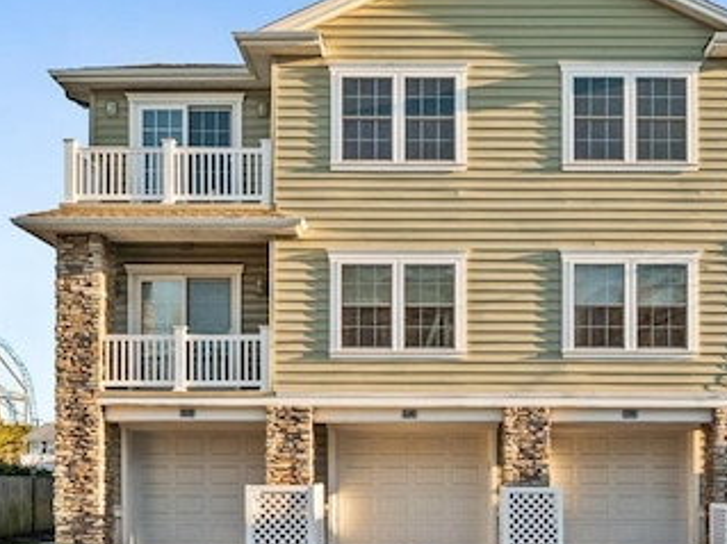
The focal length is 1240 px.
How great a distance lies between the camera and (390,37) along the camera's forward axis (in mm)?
19299

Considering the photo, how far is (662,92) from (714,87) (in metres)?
0.83

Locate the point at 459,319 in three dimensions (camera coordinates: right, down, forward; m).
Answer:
(1.48, 0.74, 19.05)

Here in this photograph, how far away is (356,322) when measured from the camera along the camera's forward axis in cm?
1927

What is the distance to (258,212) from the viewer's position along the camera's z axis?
748 inches

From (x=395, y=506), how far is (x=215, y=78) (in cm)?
767

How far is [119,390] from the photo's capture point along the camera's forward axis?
1954 cm

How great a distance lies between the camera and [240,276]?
2052cm

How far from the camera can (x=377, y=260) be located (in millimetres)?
19224

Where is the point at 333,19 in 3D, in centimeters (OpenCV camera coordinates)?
(-46, -396, 1931)

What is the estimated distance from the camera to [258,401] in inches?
753

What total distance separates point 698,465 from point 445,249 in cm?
544

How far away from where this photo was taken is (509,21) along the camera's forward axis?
753 inches

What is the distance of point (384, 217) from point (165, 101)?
437cm

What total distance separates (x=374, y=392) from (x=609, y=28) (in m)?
6.77

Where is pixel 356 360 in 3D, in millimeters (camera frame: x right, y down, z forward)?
(-96, 1362, 19166)

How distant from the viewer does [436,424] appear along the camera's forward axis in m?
19.5

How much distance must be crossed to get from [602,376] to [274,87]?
6792 mm
